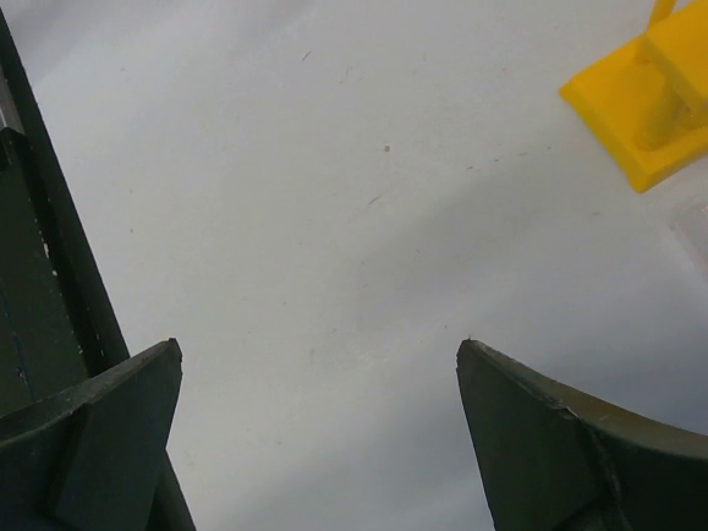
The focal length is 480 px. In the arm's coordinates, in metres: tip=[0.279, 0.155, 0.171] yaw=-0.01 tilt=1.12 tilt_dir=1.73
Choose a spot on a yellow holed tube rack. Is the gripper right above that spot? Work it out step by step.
Yellow holed tube rack: at (641, 98)
Where the gripper would land: (405, 374)
Error right in the picture ≈ 0.140 m
Error up in the picture ≈ 0.144 m
Picture right, in the arm's axes = (cos(yaw), sin(yaw)) = (cos(-0.01), sin(-0.01)) = (1.000, -0.010)
Picture up, in the arm's axes = (-sin(yaw), cos(yaw)) = (0.010, 1.000)
Move = error right · picture right + error up · picture up = 0.140 · (1.000, -0.010) + 0.144 · (0.010, 1.000) = (0.141, 0.143) m
Target = tip + move = (0.279, 0.155) + (0.141, 0.143) = (0.420, 0.298) m
Distance to move = √(0.141² + 0.143²) = 0.201 m
Lined up (within 0.02 m)? 0.201 ≥ 0.02, so no
